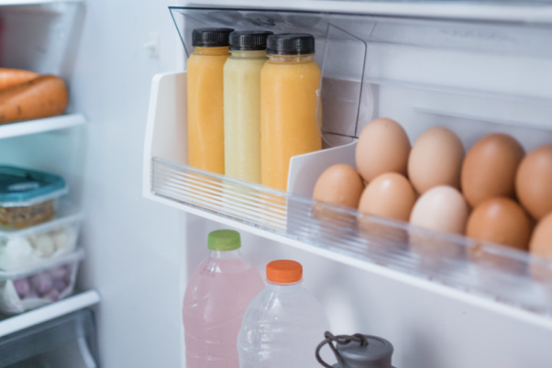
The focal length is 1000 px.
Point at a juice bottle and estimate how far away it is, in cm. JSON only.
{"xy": [288, 105], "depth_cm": 80.8}
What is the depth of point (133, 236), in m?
1.13
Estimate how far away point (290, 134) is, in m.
0.81
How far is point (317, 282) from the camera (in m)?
0.91
